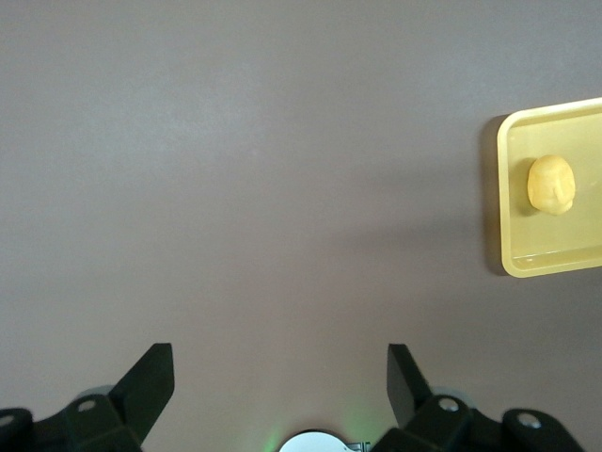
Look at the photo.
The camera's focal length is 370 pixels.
camera range to the point at 420,212 - 58.9 centimeters.
potato position in the image - 551,184
measured depth of the point at 277,146 - 57.1 centimeters.
pixel of the tray - 499,208
